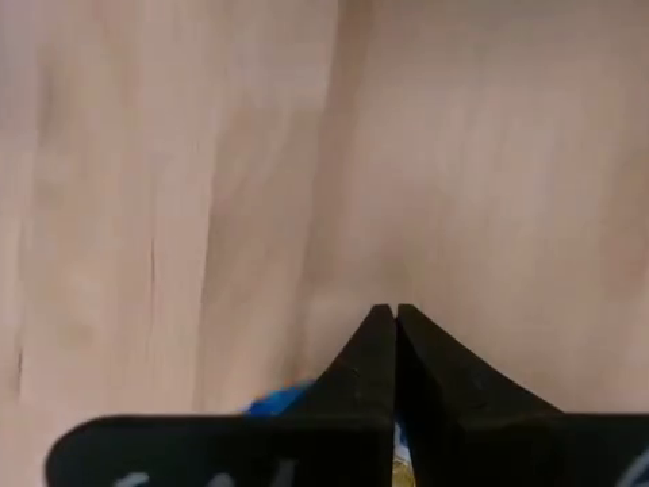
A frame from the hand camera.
From the camera's point of view, how much farther is the surface at (70, 374) than the surface at (646, 286)? (Unit: mm) Roughly is fine.
Answer:
61 mm
Which one is deeper in the image, the surface at (7, 144) or the surface at (308, 295)?
Answer:
The surface at (7, 144)
Guess how far the surface at (195, 29) is from the lens. (Unit: mm) Roughly is fine.
Answer:
181 mm
Estimate how far from the lens the surface at (640, 234) is. (Unit: mm) Roughly is fine.
Answer:
148 mm
Please report the distance between the lens and the surface at (392, 269). (Unit: mm) Roughly is fine.
Answer:
171 mm
